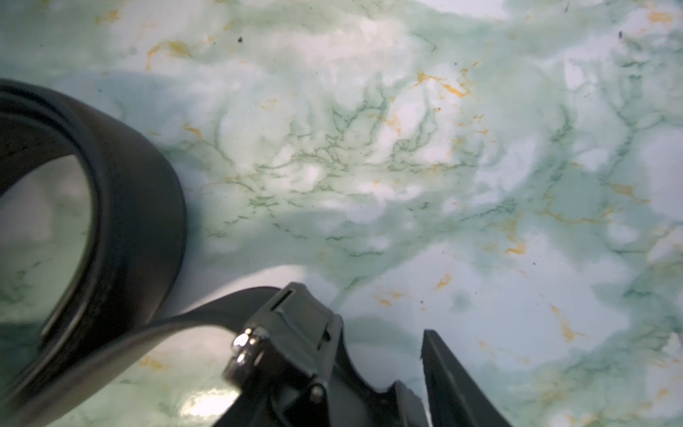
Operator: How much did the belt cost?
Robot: I can't tell from the photo.
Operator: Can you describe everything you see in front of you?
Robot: I see a black belt with a dark, shiny metal buckle, its strap partly coiled on the left. It lies on a glossy marble-patterned surface in pale green and white with orange-yellow flecks. Dark gripper parts show at the bottom edge.
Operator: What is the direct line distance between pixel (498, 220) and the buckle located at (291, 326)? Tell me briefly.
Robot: Best guess: 10.5 centimeters.
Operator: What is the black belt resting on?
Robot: A marble-patterned surface.
